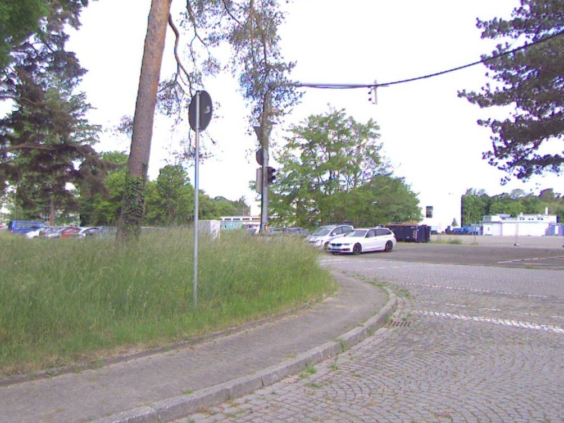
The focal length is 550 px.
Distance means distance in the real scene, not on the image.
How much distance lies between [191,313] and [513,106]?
82.5 feet

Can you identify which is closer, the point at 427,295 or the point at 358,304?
the point at 358,304

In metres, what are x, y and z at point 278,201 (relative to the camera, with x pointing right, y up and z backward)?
(-0.41, 0.69, -42.21)

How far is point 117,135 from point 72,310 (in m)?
9.73

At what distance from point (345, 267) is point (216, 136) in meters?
7.25

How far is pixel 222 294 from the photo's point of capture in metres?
8.65

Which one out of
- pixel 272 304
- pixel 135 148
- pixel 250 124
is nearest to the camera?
pixel 272 304

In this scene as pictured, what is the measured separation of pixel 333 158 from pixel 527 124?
18.1 metres

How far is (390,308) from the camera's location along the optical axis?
11.2 m

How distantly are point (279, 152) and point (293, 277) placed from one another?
34.0 meters

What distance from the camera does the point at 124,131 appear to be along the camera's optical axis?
615 inches

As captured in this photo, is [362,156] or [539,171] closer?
[539,171]

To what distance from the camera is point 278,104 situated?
55.1 feet

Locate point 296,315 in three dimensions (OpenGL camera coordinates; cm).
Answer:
(21, -161, -903)

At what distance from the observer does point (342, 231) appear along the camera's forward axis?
33.1 m

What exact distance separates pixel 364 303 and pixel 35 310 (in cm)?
649

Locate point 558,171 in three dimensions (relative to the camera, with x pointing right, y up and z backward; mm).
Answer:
(14069, 2008, -31871)

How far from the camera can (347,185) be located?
43.1m

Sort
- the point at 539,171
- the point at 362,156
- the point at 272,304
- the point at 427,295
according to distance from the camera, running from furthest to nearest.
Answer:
the point at 362,156 > the point at 539,171 > the point at 427,295 > the point at 272,304

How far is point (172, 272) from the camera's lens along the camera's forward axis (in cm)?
837

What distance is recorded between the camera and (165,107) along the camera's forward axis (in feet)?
53.5

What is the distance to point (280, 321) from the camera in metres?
8.56
